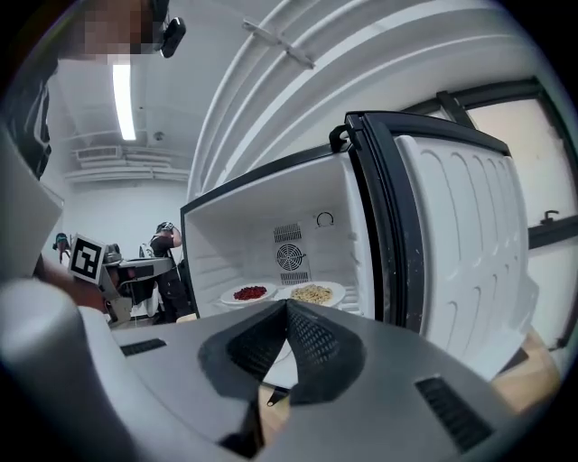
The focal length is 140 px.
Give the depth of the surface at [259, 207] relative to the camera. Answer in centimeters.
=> 33.2 cm
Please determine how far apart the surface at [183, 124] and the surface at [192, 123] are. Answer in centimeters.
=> 15.4 cm
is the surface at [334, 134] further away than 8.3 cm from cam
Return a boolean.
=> True
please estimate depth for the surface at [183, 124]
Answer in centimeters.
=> 150.9 cm
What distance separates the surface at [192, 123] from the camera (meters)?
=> 1.566 m
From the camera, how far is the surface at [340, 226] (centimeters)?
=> 35.5 cm
